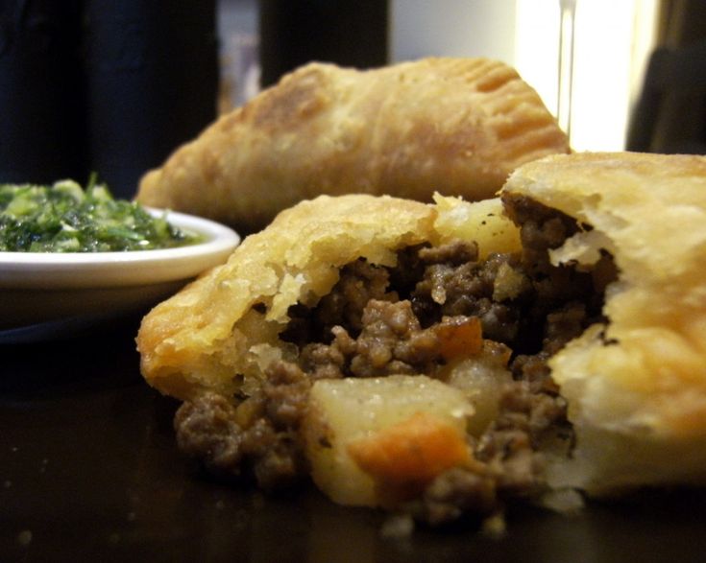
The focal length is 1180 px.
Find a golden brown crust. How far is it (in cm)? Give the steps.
Location: (359, 139)
Edge pixels: (140, 182), (547, 110)
Span in pixels = √((547 − 140)² + (182 − 110)²) = 413 px
Real span ≈ 13.0 cm
Depth = focal length × real span / span in pixels = 1180 × 13.0 / 413 = 37.1 cm
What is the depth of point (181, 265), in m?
0.316
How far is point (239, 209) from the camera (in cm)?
41.6
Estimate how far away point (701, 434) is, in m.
0.207
